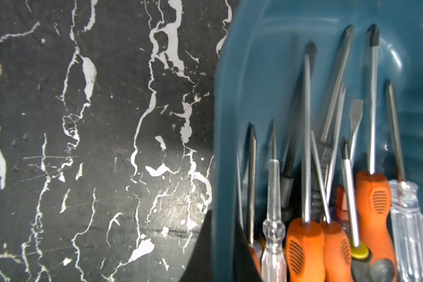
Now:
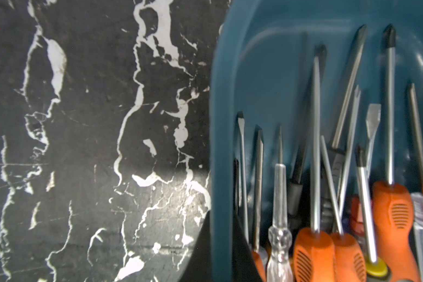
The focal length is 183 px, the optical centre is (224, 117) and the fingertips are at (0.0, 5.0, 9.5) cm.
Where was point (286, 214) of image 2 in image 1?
[280, 207]
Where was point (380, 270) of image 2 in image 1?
[363, 253]
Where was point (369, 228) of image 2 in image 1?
[353, 215]
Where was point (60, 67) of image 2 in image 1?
[91, 78]
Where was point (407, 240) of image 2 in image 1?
[385, 223]
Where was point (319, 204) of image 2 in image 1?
[309, 195]
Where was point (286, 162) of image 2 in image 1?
[279, 157]
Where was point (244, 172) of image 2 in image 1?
[238, 168]
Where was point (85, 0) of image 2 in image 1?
[113, 27]
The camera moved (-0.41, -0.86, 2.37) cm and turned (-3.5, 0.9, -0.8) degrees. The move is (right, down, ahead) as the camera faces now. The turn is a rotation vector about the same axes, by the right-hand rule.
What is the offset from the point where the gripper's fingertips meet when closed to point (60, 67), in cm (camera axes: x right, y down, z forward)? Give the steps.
Same point in image 1: (91, 78)
Lens distortion: small
Corrected for the turn = (91, 78) rotated by (3.5, -0.9, 0.8) degrees = (85, 64)
Parallax in x = 85 - 60 = 25 px
Pixels from centre = 85 - 224 = -139 px
Depth = (focal length * move right - pixels from centre * move ahead) / parallax = (183 * (-0.41) - (-139) * 2.37) / 25 = (-75.03 - (-329.43)) / 25 = 254.4 / 25 = 10.2 cm
Right of the camera ~ -9.2 cm
Down from the camera ~ -2.6 cm
Offset = (right, down, depth) - fingertips = (-9.2, -2.6, 10.2) - (0.0, 5.0, 9.5) = (-9.2, -7.6, 0.7) cm
If I closed now, would that point be between the fingertips? no
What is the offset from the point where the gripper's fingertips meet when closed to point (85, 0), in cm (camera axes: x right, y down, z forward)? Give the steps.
Same point in image 1: (113, 27)
Lens distortion: small
Corrected for the turn = (113, 27) rotated by (3.5, -0.9, 0.8) degrees = (107, 10)
Parallax in x = 107 - 85 = 22 px
Pixels from centre = 107 - 224 = -117 px
Depth = (focal length * move right - pixels from centre * move ahead) / parallax = (183 * (-0.41) - (-117) * 2.37) / 22 = (-75.03 - (-277.29)) / 22 = 202.26 / 22 = 9.2 cm
Right of the camera ~ -7.0 cm
Down from the camera ~ -5.5 cm
Offset = (right, down, depth) - fingertips = (-7.0, -5.5, 9.2) - (0.0, 5.0, 9.5) = (-7.0, -10.5, -0.3) cm
If I closed now, would that point be between the fingertips? no
